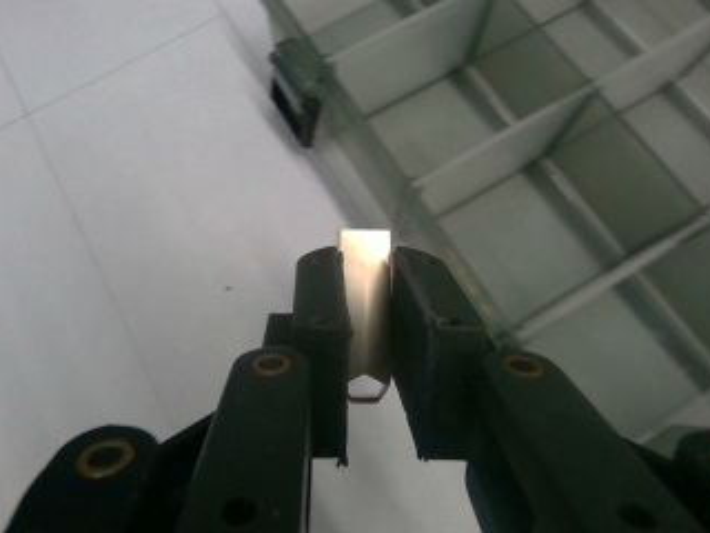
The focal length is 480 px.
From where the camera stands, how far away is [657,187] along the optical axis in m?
0.143

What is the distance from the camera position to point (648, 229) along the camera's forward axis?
156 millimetres

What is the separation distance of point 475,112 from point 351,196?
5.9 centimetres

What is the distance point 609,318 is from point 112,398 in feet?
0.553

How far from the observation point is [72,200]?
0.177 metres

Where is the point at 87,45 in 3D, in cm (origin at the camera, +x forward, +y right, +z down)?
(19.6, -11.4, -9.4)

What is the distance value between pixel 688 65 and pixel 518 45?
0.069 m

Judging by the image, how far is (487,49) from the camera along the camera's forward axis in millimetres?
178

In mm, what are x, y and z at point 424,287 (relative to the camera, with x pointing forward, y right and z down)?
(83, 12, 4)

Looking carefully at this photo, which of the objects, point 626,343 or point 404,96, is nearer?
point 626,343

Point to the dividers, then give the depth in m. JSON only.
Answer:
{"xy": [564, 109], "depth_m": 0.147}

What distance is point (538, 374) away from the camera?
2.66 inches

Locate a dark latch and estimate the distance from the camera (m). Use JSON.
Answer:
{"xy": [296, 74], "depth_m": 0.155}

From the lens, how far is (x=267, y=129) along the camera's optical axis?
0.609 ft

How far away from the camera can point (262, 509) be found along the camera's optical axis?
4.5 centimetres

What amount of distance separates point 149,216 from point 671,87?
20.4 centimetres

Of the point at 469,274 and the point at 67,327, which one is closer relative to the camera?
the point at 469,274

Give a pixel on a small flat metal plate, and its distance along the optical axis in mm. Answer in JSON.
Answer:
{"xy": [364, 272], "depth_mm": 98}

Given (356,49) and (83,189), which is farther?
(83,189)

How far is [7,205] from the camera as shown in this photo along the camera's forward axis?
0.176m
